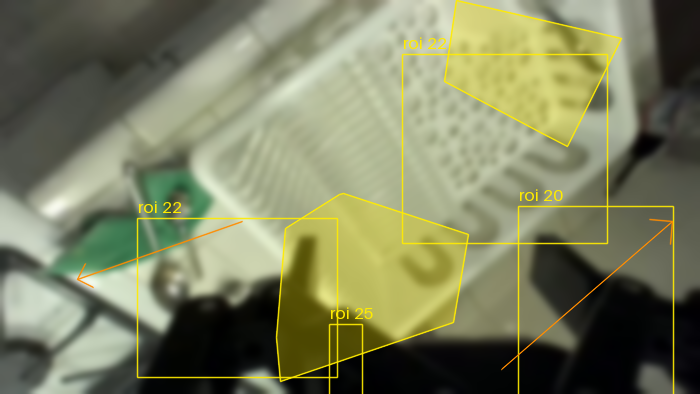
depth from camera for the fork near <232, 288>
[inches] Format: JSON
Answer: {"result_in": 20.2}
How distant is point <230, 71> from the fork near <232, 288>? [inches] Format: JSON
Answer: {"result_in": 10.5}
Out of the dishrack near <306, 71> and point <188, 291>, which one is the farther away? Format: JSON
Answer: {"result": "point <188, 291>"}
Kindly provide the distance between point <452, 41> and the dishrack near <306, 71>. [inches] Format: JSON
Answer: {"result_in": 10.2}
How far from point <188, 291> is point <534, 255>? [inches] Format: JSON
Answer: {"result_in": 16.8}
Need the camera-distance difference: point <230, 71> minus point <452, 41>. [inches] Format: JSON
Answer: {"result_in": -3.6}
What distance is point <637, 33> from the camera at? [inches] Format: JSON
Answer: {"result_in": 23.7}
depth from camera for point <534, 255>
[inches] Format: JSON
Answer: {"result_in": 6.3}
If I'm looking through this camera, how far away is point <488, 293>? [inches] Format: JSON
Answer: {"result_in": 28.8}
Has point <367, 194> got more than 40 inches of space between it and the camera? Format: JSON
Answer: {"result": false}
